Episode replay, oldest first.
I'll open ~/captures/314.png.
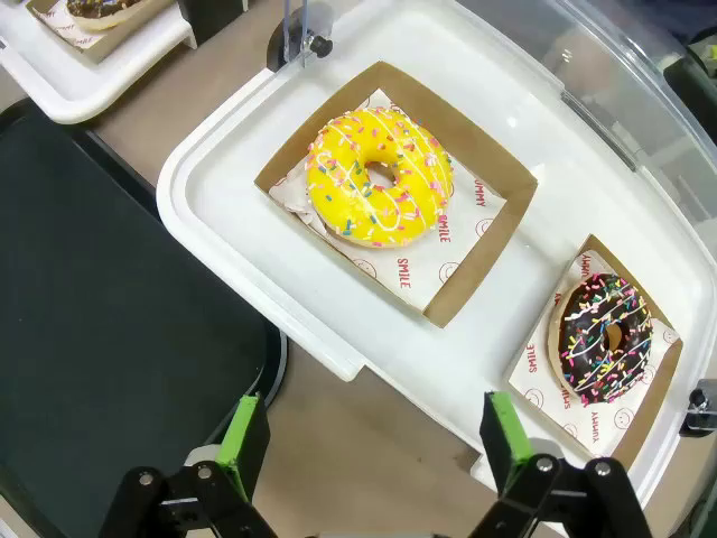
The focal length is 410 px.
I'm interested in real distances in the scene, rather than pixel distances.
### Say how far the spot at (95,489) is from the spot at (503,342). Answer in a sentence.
That's roughly 30.0 cm.

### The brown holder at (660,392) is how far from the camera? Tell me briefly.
Roughly 22.6 cm.

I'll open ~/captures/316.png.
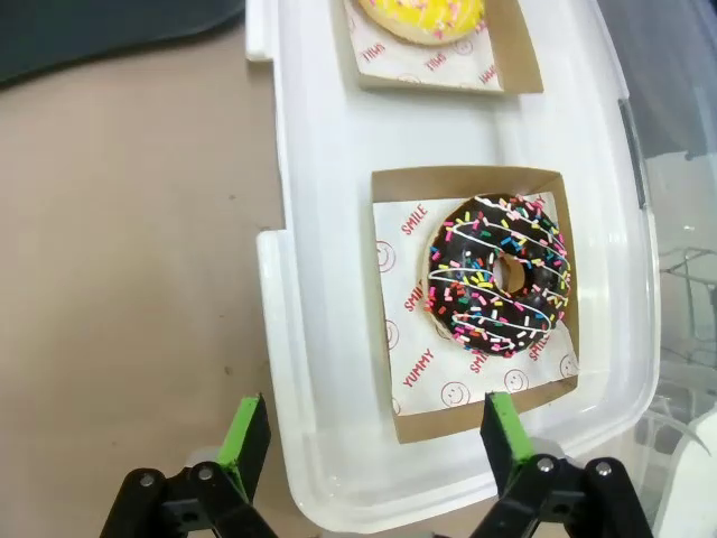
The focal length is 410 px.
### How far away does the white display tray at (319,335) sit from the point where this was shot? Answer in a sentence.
It's roughly 20.6 cm from the lens.

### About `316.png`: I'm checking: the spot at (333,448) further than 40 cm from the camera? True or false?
false

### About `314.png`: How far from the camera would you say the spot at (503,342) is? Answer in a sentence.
I'd say 23.2 cm.

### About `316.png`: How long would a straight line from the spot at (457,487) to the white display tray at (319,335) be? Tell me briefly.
roughly 11.6 cm

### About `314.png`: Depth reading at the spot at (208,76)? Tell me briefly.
26.5 cm from the camera.

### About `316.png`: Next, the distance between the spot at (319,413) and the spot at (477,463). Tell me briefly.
Looks like 10.1 cm.

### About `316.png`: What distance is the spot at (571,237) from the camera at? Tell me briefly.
About 21.4 cm from the camera.

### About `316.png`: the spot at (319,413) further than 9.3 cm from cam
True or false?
true

